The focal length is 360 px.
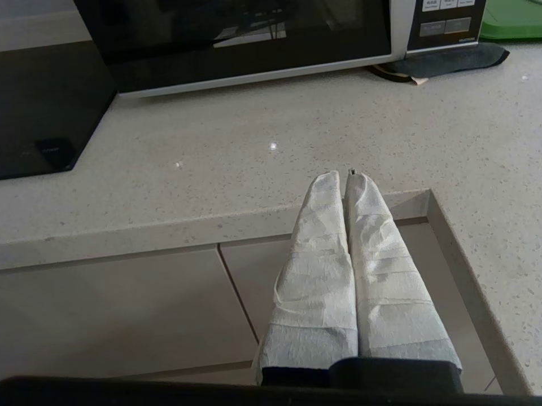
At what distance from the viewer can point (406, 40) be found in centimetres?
45.2

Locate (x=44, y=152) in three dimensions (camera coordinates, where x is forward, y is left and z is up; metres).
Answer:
(0.471, 0.276, 0.062)

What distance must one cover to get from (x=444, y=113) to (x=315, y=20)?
193 mm

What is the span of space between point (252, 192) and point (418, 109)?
232mm

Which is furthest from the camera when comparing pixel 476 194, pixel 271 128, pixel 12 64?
pixel 12 64

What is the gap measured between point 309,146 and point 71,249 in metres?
0.26

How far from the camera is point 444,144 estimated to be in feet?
1.24

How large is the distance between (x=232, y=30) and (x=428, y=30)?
0.25 metres

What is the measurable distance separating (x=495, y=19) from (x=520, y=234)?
1.403 ft

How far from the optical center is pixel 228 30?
44.5 centimetres

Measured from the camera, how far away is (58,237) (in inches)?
14.14

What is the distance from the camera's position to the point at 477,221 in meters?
0.30

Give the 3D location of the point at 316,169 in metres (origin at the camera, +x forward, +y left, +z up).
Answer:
(0.377, -0.047, 0.035)

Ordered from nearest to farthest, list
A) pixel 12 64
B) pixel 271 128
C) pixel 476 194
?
1. pixel 476 194
2. pixel 271 128
3. pixel 12 64

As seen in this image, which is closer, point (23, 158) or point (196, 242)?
point (196, 242)

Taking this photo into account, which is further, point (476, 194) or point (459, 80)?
point (459, 80)

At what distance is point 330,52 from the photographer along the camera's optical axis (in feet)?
1.52

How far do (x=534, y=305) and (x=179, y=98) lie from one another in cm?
48.1

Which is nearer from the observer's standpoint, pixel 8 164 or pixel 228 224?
pixel 228 224

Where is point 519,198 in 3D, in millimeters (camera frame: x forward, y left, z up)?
(309, -224, 4)

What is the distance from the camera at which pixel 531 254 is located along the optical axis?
27.0 cm

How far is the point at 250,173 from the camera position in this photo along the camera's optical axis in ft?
1.27

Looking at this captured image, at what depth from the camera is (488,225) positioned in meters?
0.29
